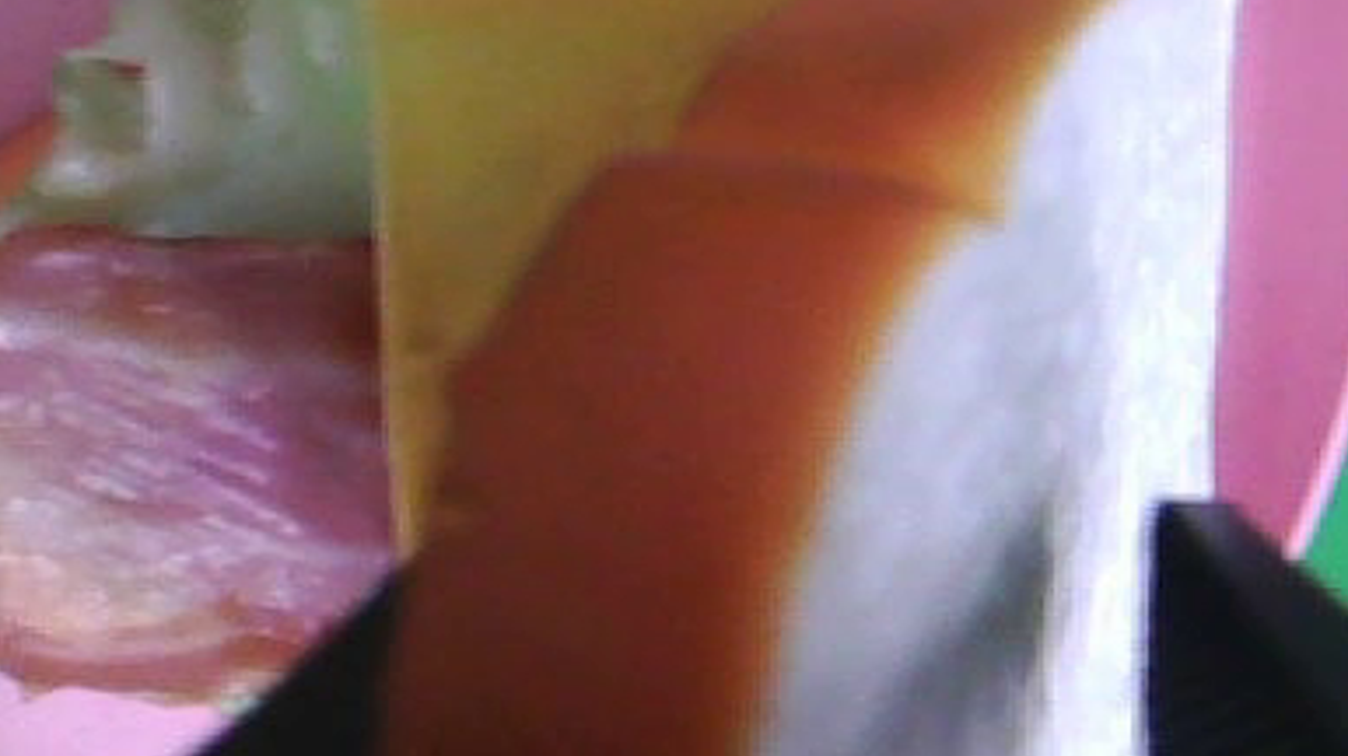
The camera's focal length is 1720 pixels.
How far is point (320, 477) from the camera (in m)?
0.16
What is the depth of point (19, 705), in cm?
18.2
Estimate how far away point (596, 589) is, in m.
0.08
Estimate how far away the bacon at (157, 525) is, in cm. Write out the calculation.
Actual size ≈ 4.2 cm
Edge pixels: (157, 243), (157, 694)
Size in the image = 694 - 243 = 451 px
Distance = focal length × actual size / size in the image = 1720 × 4.2 / 451 = 16.0 cm
